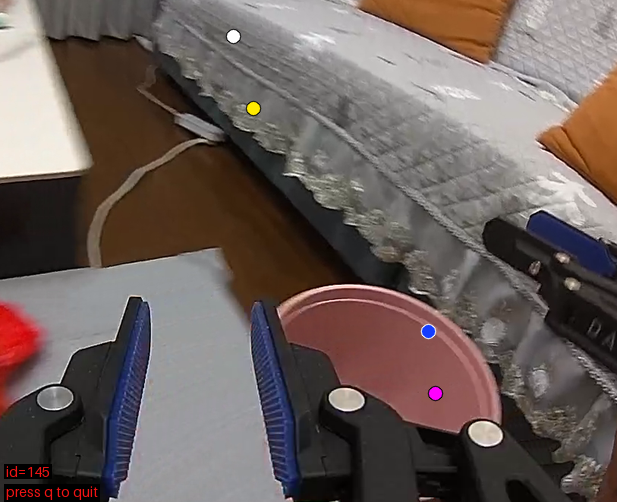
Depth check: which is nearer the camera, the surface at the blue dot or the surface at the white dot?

surface at the blue dot

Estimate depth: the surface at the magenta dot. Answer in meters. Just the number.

0.515

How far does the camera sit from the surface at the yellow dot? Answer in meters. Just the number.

1.061

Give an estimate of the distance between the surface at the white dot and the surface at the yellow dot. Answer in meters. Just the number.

0.220

